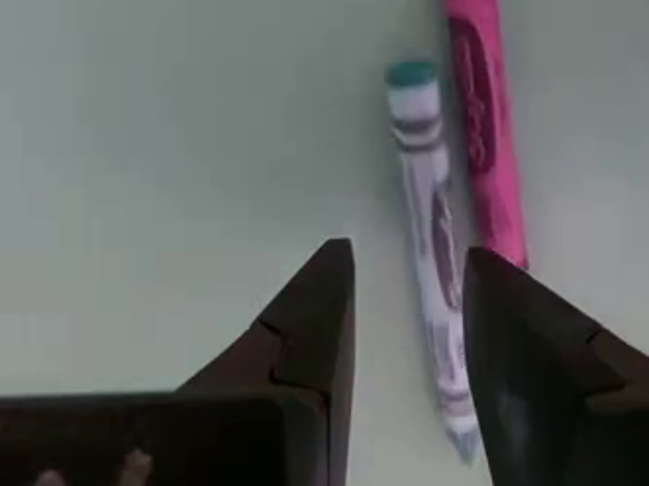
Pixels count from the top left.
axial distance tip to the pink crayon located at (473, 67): 22 millimeters
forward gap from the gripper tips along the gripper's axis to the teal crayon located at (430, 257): 21 millimeters
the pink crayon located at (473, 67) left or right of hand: right
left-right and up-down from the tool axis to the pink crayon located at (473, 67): right: 12 millimeters; up: 32 millimeters
